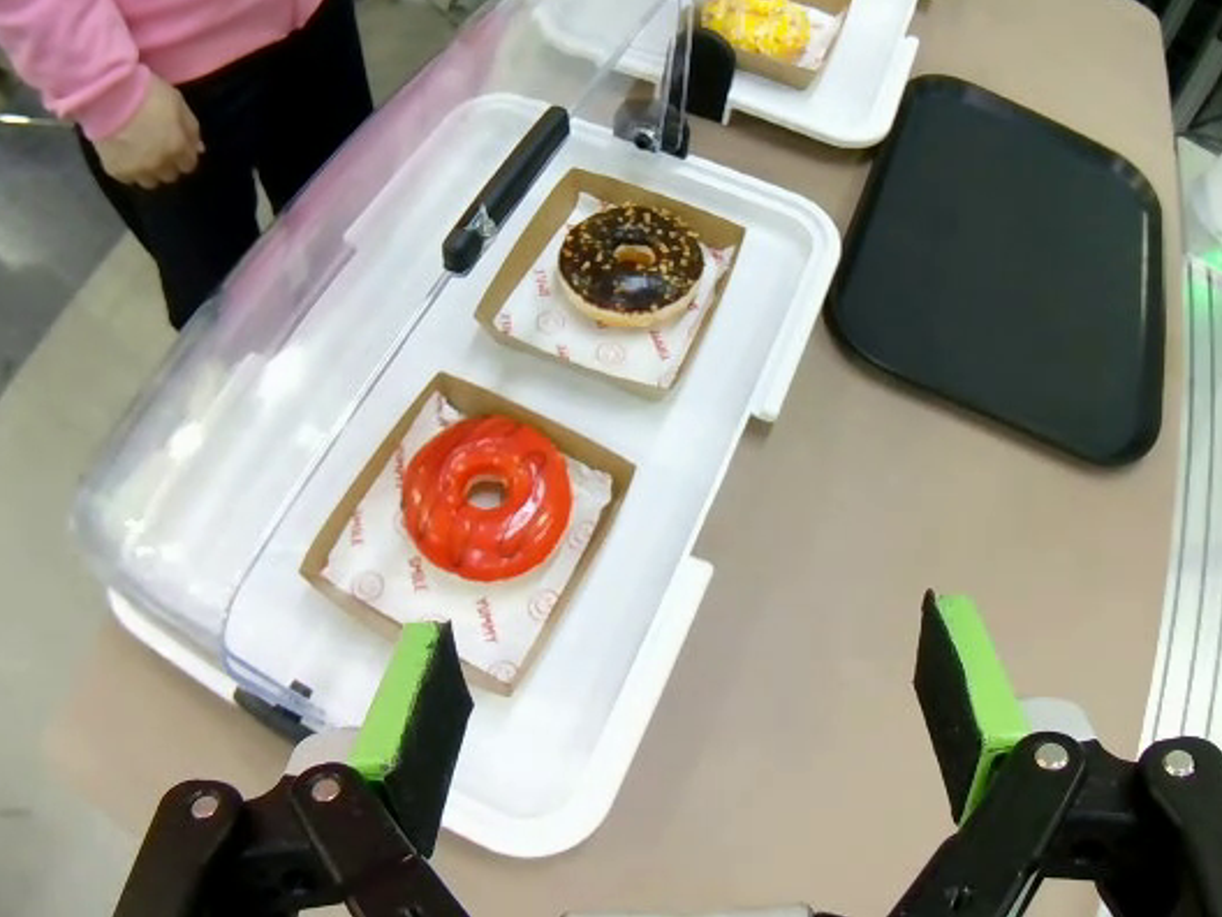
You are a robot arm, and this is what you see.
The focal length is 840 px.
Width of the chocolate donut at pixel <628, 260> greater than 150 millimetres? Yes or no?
no
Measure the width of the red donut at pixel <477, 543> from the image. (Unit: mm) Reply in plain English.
Maybe 88 millimetres.
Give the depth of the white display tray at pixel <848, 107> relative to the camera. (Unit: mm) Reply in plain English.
Somewhere near 664 millimetres.
